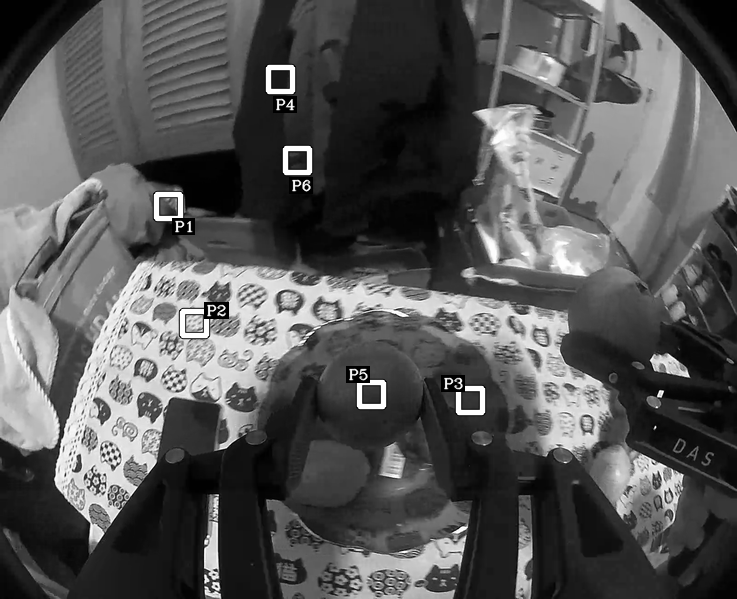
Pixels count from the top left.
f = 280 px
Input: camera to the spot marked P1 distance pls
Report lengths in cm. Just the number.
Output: 59.0
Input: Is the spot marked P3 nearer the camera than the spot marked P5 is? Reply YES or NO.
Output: NO.
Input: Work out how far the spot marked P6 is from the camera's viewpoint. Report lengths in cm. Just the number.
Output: 46.1
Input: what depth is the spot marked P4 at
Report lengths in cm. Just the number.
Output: 34.1
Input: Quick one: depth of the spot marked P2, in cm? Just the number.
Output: 32.7
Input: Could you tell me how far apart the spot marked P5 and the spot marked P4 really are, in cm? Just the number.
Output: 50.6
